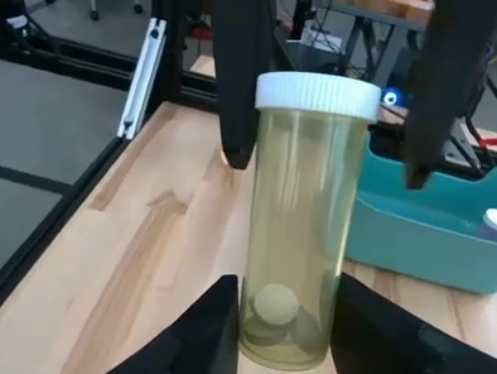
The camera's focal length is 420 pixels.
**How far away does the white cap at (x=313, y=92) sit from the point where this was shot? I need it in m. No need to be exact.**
About 0.08 metres.

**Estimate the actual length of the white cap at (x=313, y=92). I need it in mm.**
About 25 millimetres.

